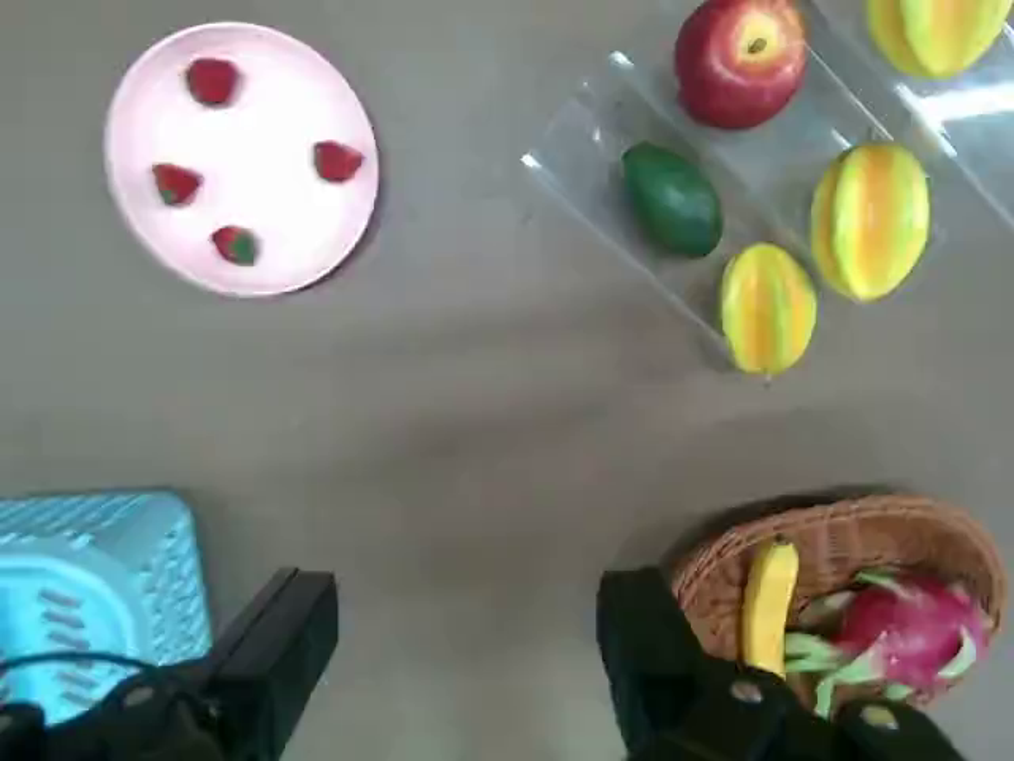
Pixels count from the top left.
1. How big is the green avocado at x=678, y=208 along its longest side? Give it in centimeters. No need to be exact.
approximately 10 centimeters
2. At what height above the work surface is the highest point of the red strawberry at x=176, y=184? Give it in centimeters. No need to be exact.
approximately 2 centimeters
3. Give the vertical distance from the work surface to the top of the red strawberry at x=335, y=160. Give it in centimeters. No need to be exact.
approximately 2 centimeters
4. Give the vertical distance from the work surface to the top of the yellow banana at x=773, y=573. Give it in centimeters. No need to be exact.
approximately 6 centimeters
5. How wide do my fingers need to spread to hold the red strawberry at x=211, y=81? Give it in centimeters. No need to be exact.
approximately 4 centimeters
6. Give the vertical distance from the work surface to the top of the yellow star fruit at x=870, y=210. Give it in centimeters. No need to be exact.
approximately 15 centimeters
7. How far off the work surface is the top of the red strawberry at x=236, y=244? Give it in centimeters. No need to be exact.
approximately 2 centimeters
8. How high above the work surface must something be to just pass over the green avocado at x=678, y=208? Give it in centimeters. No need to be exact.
approximately 8 centimeters
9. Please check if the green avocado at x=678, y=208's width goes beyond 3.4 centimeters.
yes
